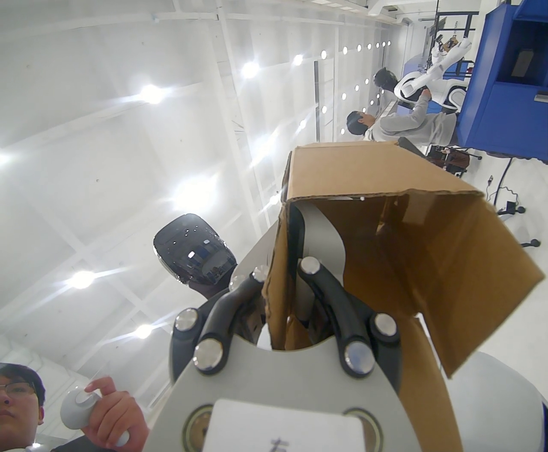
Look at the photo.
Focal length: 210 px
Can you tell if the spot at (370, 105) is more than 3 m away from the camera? yes
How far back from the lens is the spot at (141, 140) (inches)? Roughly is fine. 113 in
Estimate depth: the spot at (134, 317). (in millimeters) 3217 mm
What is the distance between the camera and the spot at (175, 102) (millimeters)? 3085 mm
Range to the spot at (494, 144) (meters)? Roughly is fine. 1.06 m
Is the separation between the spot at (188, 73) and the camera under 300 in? yes
